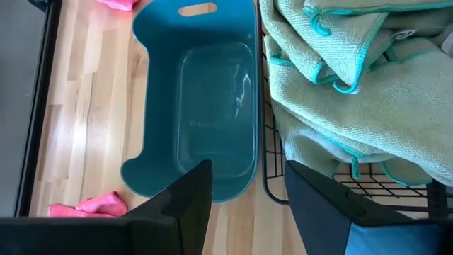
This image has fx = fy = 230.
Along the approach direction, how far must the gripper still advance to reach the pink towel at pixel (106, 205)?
25.0 centimetres.
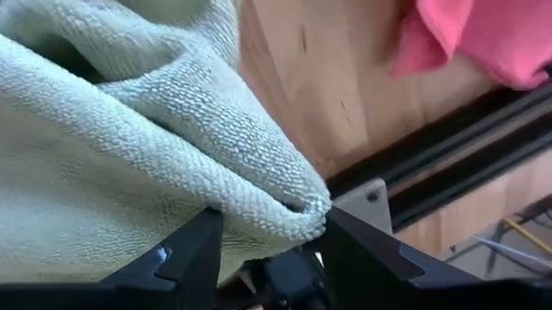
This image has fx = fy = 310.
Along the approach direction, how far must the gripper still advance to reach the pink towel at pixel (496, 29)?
8.3 centimetres.
